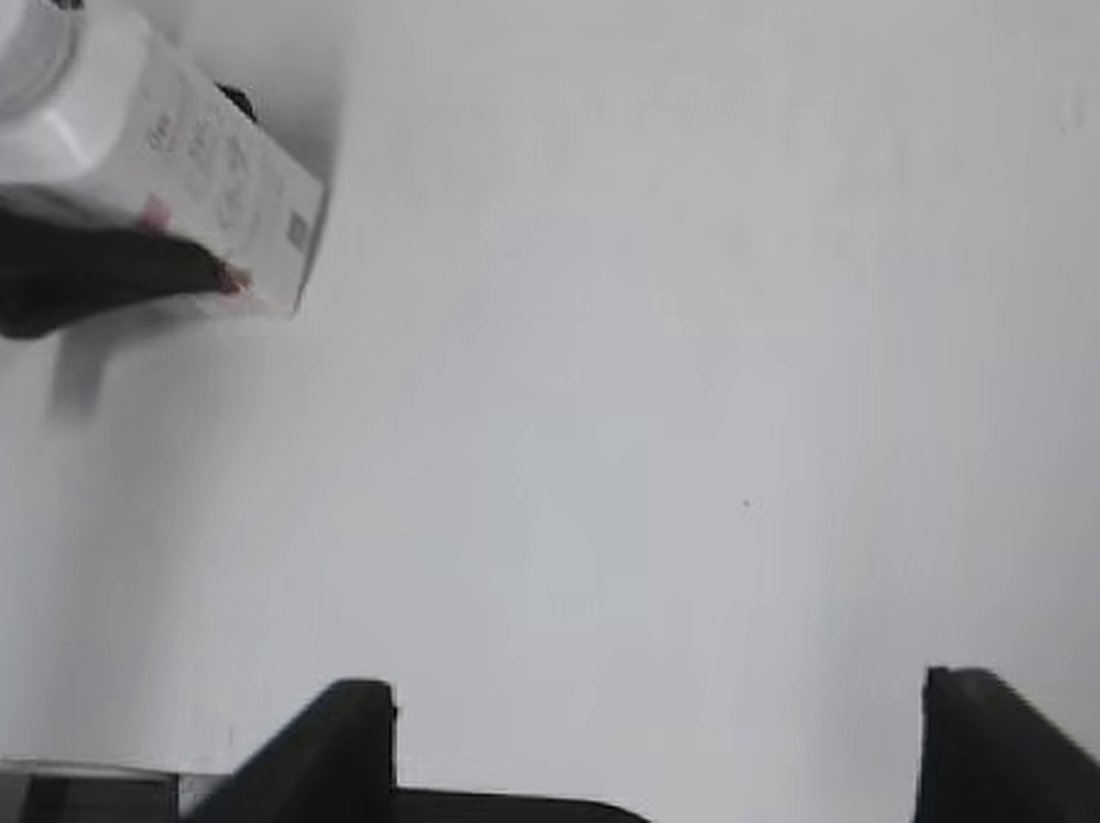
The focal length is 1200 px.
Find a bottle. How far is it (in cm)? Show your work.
Location: (89, 123)
Edge pixels: (80, 220), (161, 39)
Apparent size = √((161 - 80)² + (220 - 39)²) = 198 px
Real size ≈ 5.7 cm
Depth = focal length · real size / apparent size = 1200 · 5.7 / 198 = 34.5 cm
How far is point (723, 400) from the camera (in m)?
0.354
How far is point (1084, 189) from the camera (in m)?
0.339
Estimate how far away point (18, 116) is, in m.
0.323
